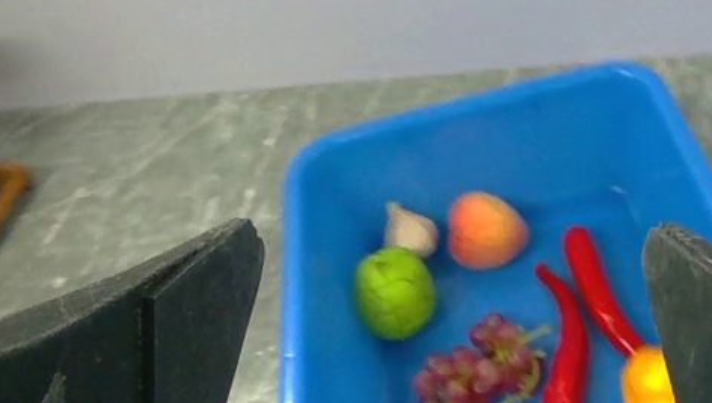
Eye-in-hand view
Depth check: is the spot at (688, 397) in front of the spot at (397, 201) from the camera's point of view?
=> yep
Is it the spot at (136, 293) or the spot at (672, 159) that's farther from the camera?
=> the spot at (672, 159)
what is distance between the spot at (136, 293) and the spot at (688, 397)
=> It's about 0.095 meters.
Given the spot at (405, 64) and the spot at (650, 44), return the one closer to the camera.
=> The spot at (650, 44) sits closer.
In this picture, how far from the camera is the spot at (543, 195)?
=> Roughly 0.573 meters from the viewpoint.
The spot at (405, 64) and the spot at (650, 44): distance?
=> Around 0.277 meters, point to point.
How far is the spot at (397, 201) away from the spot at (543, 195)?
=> Roughly 0.131 meters.
